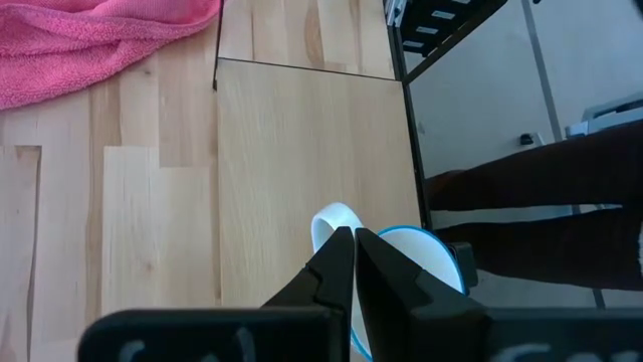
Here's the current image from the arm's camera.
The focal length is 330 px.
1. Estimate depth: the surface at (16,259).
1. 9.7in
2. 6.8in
1
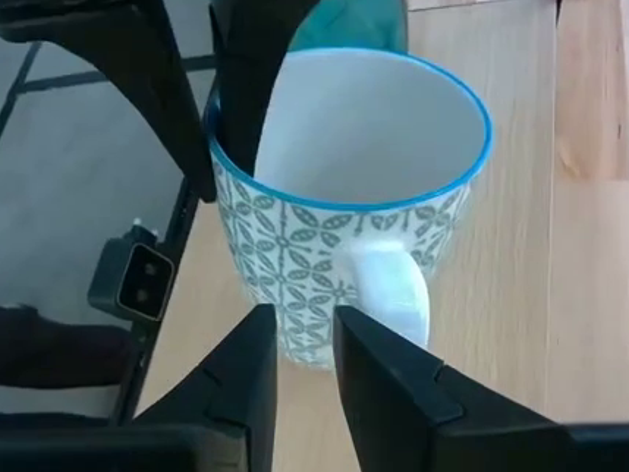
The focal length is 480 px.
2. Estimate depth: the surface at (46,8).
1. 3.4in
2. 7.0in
1
